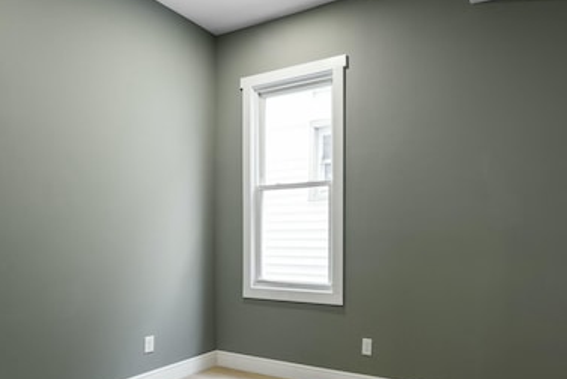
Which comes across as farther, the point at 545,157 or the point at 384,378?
the point at 384,378

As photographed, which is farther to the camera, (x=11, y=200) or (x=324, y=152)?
(x=324, y=152)

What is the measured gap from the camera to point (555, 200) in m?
2.34

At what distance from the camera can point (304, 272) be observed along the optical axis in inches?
136

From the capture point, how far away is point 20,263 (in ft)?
8.98

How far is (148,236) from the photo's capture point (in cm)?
346

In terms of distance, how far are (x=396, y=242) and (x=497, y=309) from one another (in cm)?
82

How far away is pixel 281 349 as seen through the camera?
344 centimetres

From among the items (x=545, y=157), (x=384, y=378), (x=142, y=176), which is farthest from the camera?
(x=142, y=176)

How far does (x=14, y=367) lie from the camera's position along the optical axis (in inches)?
104

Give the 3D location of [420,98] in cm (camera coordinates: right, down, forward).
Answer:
(98, -64, 294)

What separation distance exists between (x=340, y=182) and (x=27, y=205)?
2.00m

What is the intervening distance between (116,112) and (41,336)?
1.58 meters

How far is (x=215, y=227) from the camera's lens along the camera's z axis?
401 centimetres

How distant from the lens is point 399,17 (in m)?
3.12

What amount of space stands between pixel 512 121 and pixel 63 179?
2902 mm

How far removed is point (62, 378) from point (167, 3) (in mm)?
2865

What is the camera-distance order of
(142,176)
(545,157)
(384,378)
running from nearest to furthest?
(545,157), (384,378), (142,176)

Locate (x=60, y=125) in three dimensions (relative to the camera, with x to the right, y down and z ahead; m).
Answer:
(-1.37, -0.38, 3.03)

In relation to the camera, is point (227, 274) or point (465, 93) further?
point (227, 274)

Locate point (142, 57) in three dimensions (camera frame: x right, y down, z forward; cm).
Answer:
(-103, -97, 356)

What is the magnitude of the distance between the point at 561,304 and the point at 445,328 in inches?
29.5

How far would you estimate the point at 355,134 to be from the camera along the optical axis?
10.6ft
